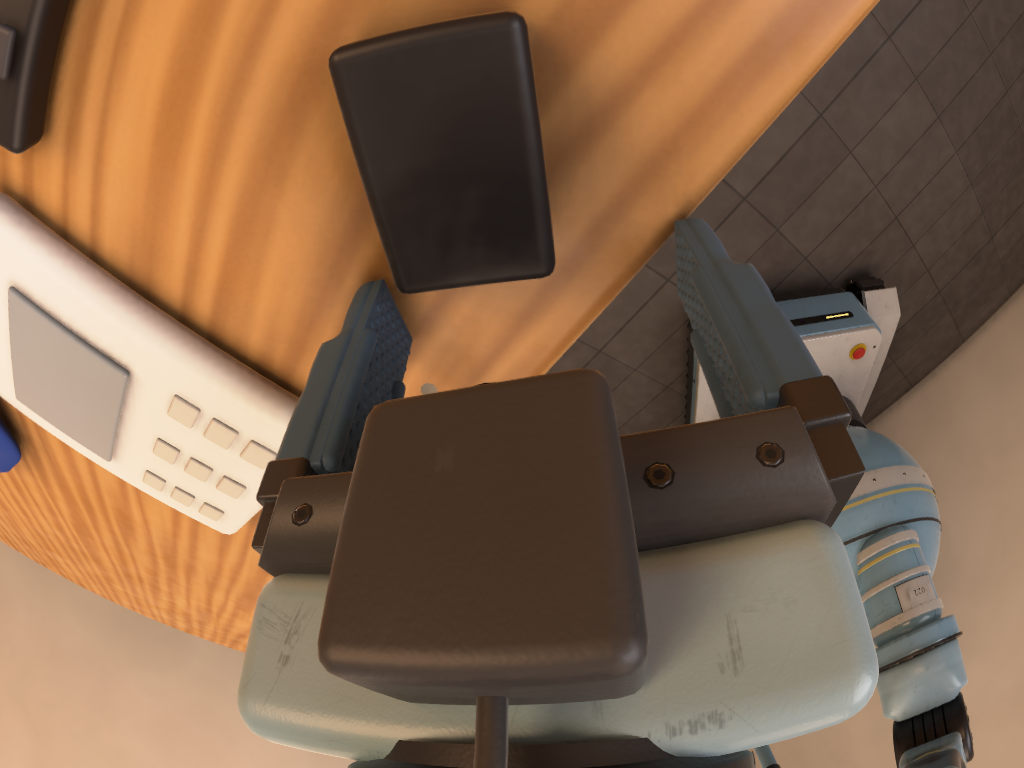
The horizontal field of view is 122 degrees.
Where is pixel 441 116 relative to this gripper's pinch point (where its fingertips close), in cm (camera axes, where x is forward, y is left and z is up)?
(-6.1, 2.2, 2.5)

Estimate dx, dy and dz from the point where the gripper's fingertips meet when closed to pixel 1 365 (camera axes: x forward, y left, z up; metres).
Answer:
(0.000, 0.286, -0.024)

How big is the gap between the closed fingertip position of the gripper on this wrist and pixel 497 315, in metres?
0.019

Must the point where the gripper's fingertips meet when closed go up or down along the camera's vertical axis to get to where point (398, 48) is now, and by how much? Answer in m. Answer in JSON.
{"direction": "up", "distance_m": 0.037}

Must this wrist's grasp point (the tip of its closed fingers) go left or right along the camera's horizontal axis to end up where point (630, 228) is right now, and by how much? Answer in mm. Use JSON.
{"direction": "right", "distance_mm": 30}

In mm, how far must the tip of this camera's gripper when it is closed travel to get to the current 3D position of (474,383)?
52

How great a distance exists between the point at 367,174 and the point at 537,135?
41 millimetres

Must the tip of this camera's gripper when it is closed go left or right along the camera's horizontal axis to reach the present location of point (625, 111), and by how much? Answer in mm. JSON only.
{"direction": "right", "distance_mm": 24}

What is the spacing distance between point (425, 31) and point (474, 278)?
6.4 cm

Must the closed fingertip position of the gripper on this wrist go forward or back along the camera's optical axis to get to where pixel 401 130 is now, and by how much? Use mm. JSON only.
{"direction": "back", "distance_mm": 59}

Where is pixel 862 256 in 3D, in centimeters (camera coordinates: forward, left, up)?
(92.2, -85.4, 31.1)

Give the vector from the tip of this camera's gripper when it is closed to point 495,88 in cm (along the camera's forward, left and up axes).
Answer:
(-6.5, 1.0, 3.0)

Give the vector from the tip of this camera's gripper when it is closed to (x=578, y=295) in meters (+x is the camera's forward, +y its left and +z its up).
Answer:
(0.004, -0.015, -0.004)

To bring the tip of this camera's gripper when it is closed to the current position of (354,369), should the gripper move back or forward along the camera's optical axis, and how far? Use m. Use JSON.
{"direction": "back", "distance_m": 0.032}

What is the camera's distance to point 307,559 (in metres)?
0.071

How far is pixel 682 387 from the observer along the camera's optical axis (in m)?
1.249

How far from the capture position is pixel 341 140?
0.119 metres

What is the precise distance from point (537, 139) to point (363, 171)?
4.2cm

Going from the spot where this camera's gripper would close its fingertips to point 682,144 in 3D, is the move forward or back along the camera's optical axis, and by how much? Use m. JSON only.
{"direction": "back", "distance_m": 0.035}

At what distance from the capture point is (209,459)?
20.2cm
